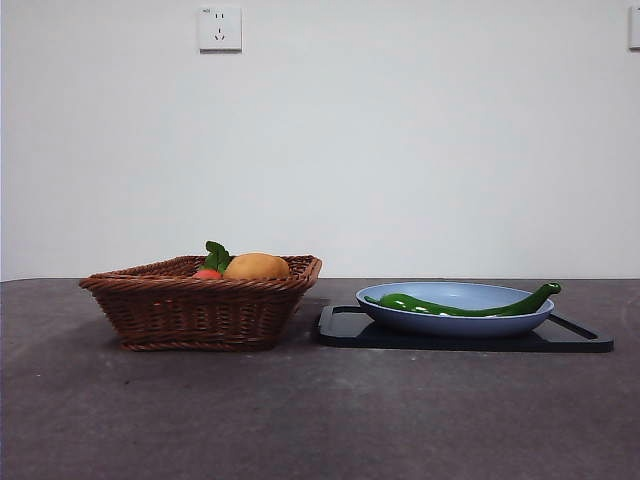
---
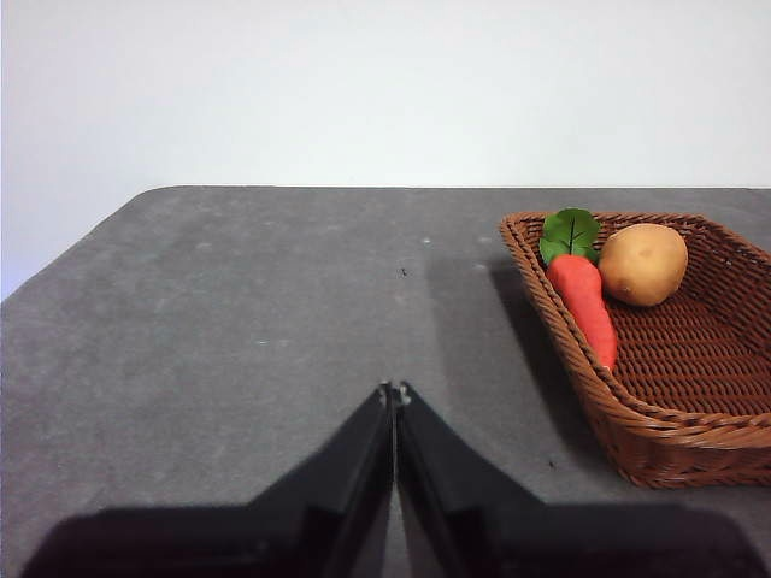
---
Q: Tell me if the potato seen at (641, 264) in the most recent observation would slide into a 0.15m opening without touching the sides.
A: Yes
